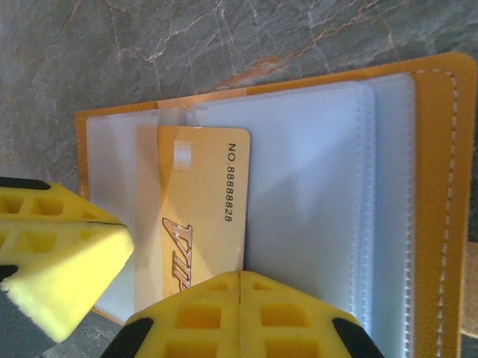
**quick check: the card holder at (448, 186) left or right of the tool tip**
right

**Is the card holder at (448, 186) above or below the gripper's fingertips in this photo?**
above

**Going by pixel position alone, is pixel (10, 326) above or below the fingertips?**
below

